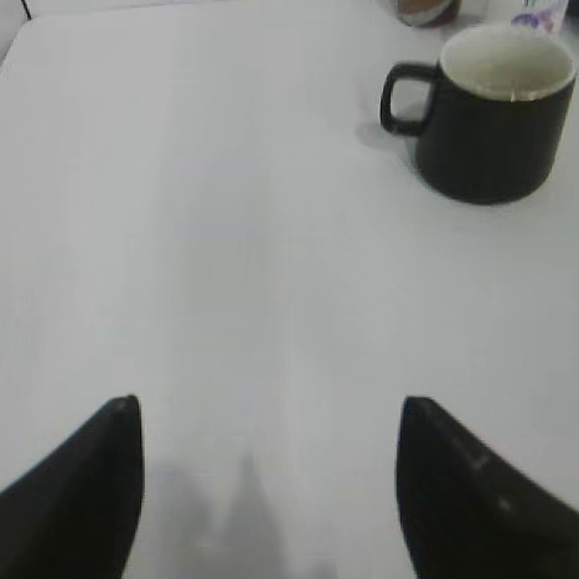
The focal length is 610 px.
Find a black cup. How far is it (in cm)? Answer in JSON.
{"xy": [502, 79], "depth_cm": 40.7}
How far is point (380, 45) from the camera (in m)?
0.55
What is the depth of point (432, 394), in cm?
32.4
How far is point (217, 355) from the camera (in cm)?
35.1
